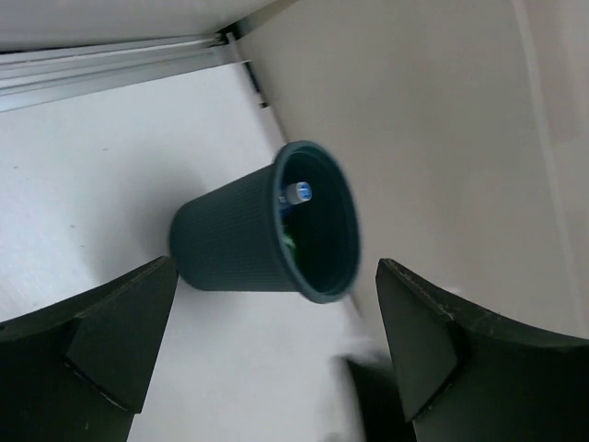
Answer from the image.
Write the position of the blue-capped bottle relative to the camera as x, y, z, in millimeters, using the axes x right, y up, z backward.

12, 45, -536

